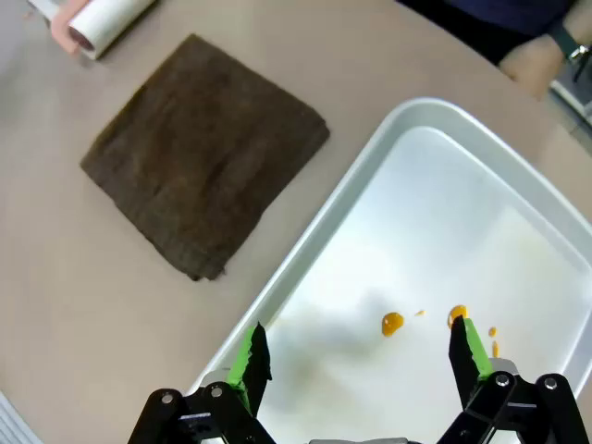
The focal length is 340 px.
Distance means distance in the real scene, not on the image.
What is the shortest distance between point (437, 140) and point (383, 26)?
132 millimetres

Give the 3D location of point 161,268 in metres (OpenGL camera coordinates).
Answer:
(-0.101, -0.028, -0.249)

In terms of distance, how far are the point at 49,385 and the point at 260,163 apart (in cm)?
28.1

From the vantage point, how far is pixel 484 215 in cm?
24.9

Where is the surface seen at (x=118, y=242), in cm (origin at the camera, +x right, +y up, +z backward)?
(-14.1, -0.9, -25.3)

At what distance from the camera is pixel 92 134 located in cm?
27.0

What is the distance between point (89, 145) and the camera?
0.268 meters

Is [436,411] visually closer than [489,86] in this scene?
Yes

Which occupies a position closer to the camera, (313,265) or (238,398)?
(238,398)

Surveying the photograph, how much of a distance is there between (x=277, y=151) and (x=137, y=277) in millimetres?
149

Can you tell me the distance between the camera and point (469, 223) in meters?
0.248

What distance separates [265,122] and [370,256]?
0.430ft

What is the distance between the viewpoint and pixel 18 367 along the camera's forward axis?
236 mm

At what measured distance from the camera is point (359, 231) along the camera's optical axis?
0.817ft

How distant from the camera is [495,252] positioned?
0.244 metres

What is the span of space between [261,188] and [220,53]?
135mm

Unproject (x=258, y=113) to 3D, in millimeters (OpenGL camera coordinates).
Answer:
(-26, 95, -257)

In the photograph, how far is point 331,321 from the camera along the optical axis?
0.239m

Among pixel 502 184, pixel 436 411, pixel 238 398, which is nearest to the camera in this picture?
pixel 238 398

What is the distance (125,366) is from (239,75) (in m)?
0.260

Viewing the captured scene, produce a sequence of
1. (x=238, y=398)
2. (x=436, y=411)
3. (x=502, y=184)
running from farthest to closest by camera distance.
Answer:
(x=502, y=184), (x=436, y=411), (x=238, y=398)

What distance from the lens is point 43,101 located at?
28.1cm
